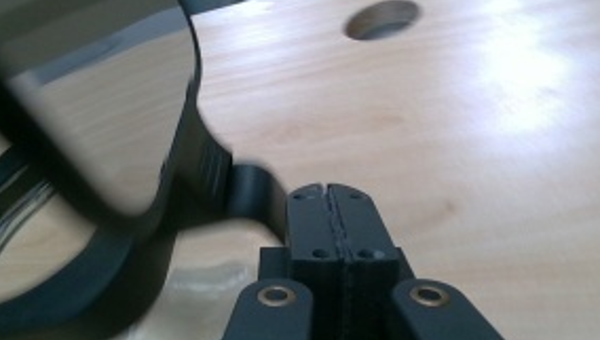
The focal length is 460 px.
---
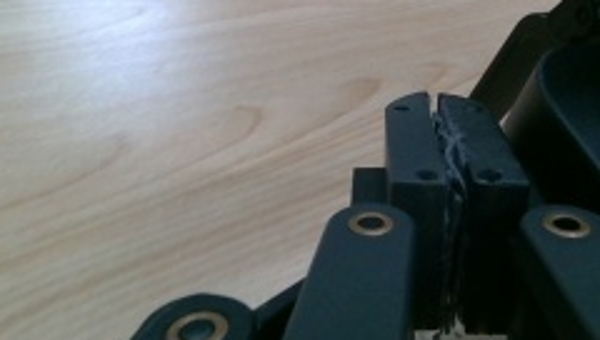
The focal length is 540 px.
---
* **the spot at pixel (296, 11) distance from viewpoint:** 9 inches
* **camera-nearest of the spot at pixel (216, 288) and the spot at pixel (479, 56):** the spot at pixel (216, 288)
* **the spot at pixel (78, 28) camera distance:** 8 inches
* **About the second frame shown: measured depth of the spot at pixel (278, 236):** 6 inches
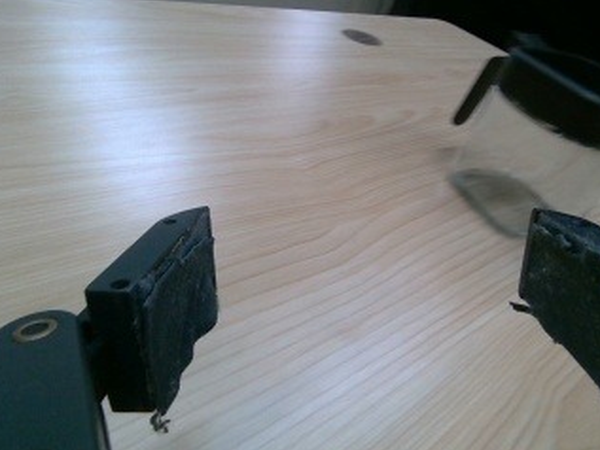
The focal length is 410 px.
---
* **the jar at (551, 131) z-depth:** 8 inches
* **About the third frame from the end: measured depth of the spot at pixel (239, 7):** 16 inches
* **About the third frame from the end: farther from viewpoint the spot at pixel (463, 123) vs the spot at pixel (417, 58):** the spot at pixel (417, 58)
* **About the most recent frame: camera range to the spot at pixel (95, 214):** 7 inches
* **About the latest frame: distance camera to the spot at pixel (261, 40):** 15 inches
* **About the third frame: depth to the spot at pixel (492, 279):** 8 inches
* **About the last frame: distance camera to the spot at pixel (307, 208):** 8 inches
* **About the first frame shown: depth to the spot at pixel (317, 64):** 11 inches
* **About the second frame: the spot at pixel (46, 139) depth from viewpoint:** 6 inches
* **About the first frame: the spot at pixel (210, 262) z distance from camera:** 8 inches
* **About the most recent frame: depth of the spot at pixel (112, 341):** 3 inches
